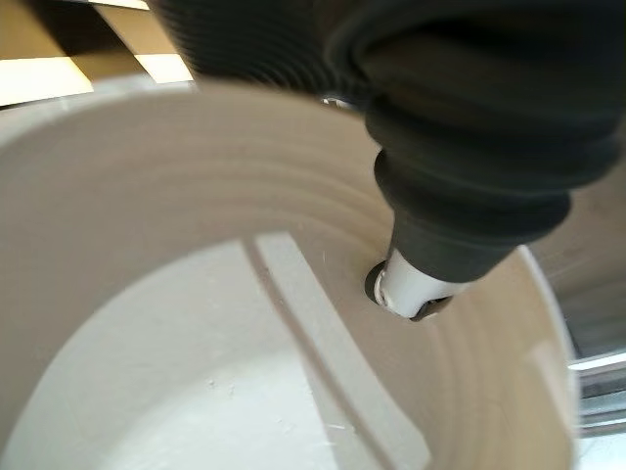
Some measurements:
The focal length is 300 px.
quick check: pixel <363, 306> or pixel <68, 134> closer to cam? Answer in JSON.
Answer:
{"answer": "pixel <68, 134>"}
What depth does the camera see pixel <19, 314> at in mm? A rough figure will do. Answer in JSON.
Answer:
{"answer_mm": 96}
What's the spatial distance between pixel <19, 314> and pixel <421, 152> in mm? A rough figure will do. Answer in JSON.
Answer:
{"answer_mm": 126}
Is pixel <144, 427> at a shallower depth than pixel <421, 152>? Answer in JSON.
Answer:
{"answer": false}
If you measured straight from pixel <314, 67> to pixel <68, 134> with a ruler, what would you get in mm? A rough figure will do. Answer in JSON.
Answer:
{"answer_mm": 76}
